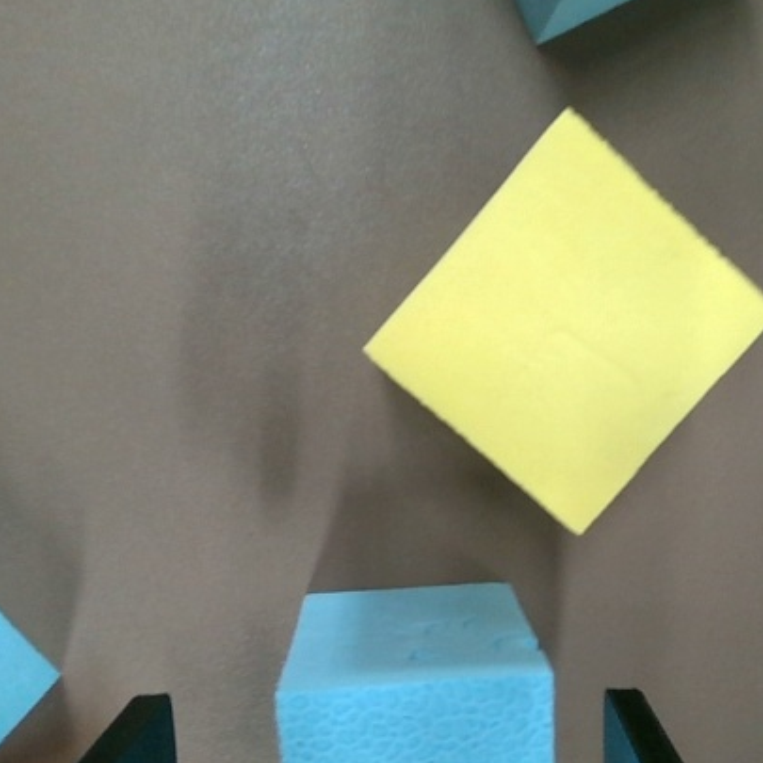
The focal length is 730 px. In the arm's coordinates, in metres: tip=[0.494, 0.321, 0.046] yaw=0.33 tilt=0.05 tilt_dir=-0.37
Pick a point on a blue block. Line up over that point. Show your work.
Blue block: pixel (419, 737)
Where the gripper would land: (389, 703)
Error right in the picture ≈ 0.006 m
Error up in the picture ≈ -0.001 m
Picture right, in the arm's axes = (cos(yaw), sin(yaw)) = (cos(0.33), sin(0.33)) = (0.946, 0.324)
Picture up, in the arm's axes = (-sin(yaw), cos(yaw)) = (-0.324, 0.946)
Move = error right × picture right + error up × picture up = 0.006 × (0.946, 0.324) + (-0.001) × (-0.324, 0.946) = (0.006, 0.001) m
Goal = tip + move = (0.494, 0.321) + (0.006, 0.001) = (0.500, 0.322) m
Distance to move = √(0.006² + 0.001²) = 0.006 m
Already lined up (within 0.02 m)? 0.006 < 0.02, so yes
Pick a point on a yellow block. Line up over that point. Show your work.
Yellow block: pixel (573, 345)
Where the gripper would land: (389, 703)
Error right in the picture ≈ 0.038 m
Error up in the picture ≈ 0.080 m
Picture right, in the arm's axes = (cos(yaw), sin(yaw)) = (cos(0.33), sin(0.33)) = (0.946, 0.324)
Picture up, in the arm's axes = (-sin(yaw), cos(yaw)) = (-0.324, 0.946)
Move = error right × picture right + error up × picture up = 0.038 × (0.946, 0.324) + 0.080 × (-0.324, 0.946) = (0.010, 0.088) m
Goal = tip + move = (0.494, 0.321) + (0.010, 0.088) = (0.504, 0.409) m
Distance to move = √(0.010² + 0.088²) = 0.089 m
Already lined up (within 0.02 m)? 0.089 ≥ 0.02, so no
